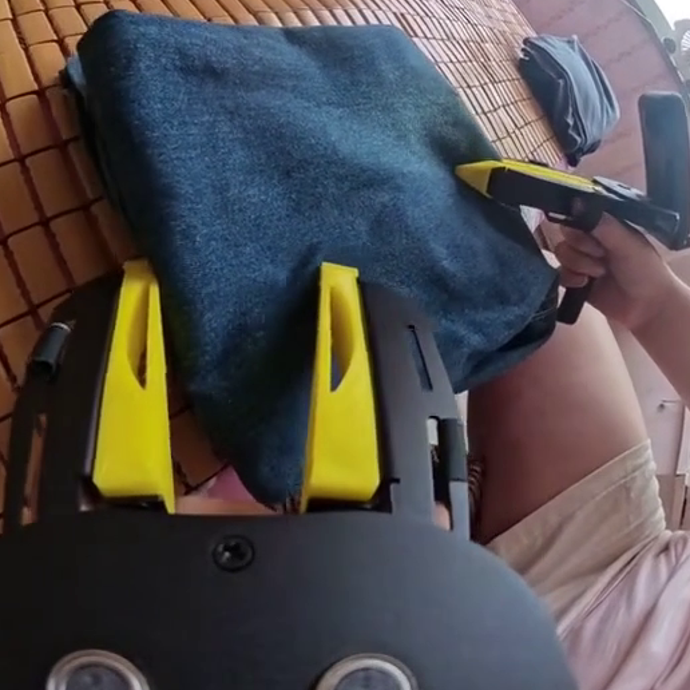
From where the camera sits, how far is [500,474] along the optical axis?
1.380 ft

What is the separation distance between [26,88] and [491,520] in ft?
1.923

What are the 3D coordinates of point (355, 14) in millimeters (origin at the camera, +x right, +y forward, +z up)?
(41, 373, 424)

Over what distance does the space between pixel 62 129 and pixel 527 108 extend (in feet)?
2.779

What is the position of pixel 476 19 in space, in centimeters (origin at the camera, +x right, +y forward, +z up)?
(36.2, 64.2, 70.5)

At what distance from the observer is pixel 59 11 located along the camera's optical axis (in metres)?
0.159

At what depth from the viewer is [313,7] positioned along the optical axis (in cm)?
33.1

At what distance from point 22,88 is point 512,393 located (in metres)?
0.580

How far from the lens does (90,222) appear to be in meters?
0.189

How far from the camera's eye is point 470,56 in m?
0.552

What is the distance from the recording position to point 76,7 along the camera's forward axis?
17.0 centimetres

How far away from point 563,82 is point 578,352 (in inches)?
25.44

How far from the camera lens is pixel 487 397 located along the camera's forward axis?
49.3cm

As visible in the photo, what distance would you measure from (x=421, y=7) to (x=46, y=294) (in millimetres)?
731

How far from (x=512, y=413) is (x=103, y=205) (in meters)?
0.475

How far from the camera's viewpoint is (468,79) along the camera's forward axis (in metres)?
0.521

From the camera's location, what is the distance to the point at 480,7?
0.697 m

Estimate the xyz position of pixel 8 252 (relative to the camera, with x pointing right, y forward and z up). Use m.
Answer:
(-0.197, 0.157, 0.046)
